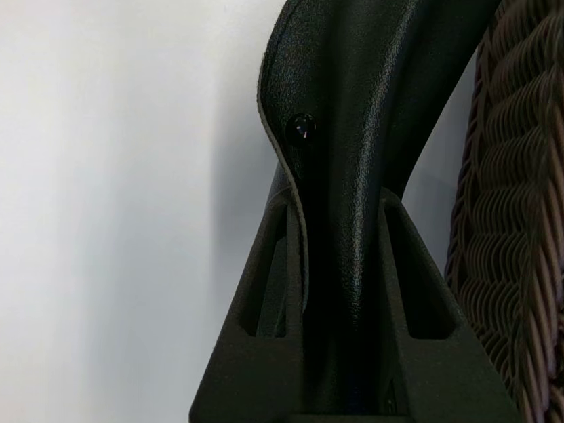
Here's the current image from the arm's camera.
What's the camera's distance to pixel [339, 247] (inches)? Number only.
3.9

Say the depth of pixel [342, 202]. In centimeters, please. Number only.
9.9

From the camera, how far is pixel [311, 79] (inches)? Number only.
4.1

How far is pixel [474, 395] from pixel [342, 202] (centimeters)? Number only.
4.6

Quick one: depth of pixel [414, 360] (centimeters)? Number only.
7.7

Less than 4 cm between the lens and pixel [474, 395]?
nope

